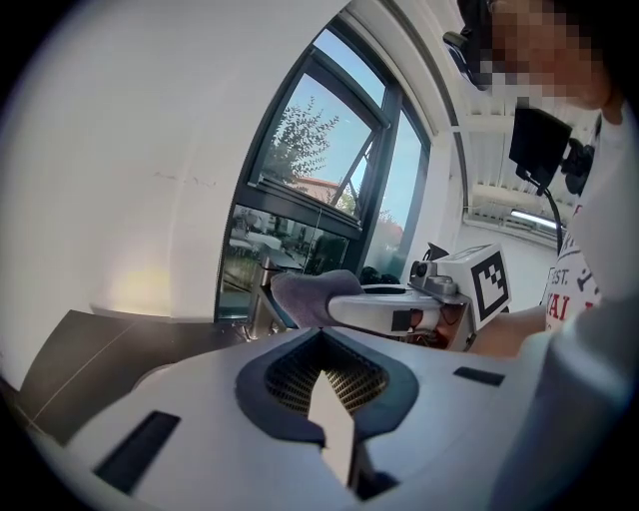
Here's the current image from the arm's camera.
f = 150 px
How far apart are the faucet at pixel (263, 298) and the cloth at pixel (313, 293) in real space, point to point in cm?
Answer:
12.3
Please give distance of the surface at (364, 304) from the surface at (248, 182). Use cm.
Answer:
57.6
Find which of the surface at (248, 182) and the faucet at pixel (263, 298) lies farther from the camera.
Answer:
surface at (248, 182)
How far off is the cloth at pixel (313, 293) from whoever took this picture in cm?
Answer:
14.8
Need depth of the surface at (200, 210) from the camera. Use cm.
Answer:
23.0
